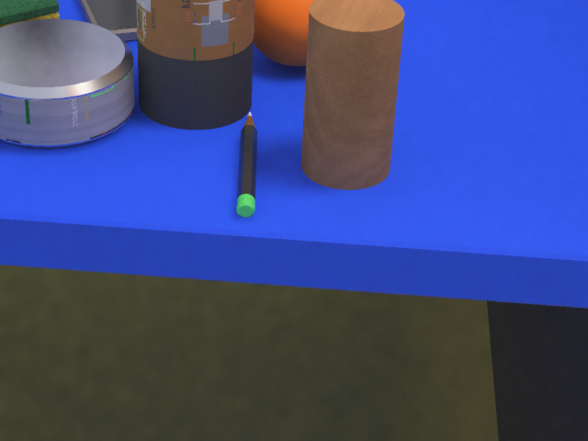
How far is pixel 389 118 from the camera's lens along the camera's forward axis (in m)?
0.647

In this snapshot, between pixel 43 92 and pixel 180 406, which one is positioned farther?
pixel 180 406

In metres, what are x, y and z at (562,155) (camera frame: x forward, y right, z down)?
(0.695, 0.137, -0.033)

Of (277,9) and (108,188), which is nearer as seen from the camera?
(108,188)

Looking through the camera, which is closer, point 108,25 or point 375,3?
point 375,3

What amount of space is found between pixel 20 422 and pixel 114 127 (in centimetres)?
126.5

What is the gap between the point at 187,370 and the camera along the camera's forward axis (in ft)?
6.500

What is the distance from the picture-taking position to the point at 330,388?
1962 millimetres

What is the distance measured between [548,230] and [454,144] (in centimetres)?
8.4

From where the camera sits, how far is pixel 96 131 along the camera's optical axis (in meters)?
0.679

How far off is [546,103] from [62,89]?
0.862 ft

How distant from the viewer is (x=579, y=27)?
0.824 m

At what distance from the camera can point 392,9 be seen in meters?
0.633

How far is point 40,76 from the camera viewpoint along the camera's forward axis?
2.191ft

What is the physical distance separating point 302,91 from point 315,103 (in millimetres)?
100

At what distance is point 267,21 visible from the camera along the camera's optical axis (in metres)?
0.733

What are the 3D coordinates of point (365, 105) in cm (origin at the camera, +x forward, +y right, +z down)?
(63.3, 3.3, -5.4)
